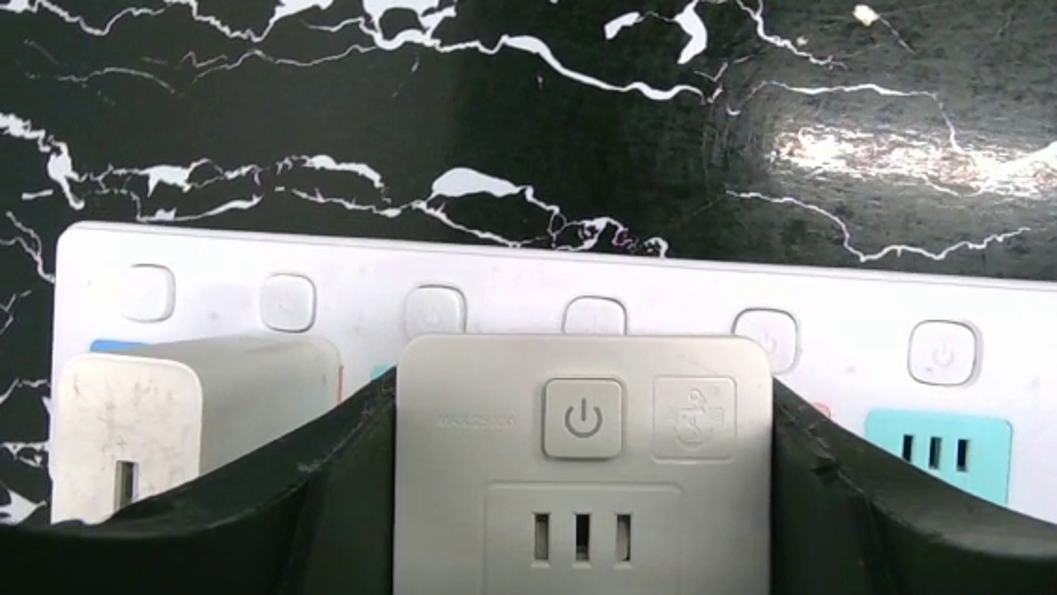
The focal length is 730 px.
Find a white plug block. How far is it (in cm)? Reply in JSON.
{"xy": [584, 476], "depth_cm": 11.5}
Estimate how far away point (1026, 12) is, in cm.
19.6
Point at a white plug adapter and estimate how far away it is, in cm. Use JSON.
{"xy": [143, 416], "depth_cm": 14.1}
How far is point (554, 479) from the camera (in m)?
0.114
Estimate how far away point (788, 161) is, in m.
0.205
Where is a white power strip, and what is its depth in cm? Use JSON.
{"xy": [1044, 397], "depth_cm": 17.0}
